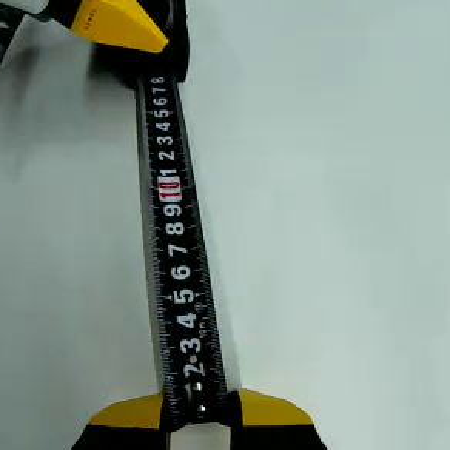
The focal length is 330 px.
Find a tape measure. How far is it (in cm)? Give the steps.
Position in the image: (182, 301)
Endpoints: (148, 251), (203, 246)
Size in pixels = √((203 − 148)² + (251 − 246)²) = 55 px
Actual size ≈ 2.2 cm
Distance = focal length × actual size / size in pixels = 330 × 2.2 / 55 = 13.2 cm
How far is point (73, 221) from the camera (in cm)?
16.0
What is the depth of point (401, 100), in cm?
18.2
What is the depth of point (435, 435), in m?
0.11
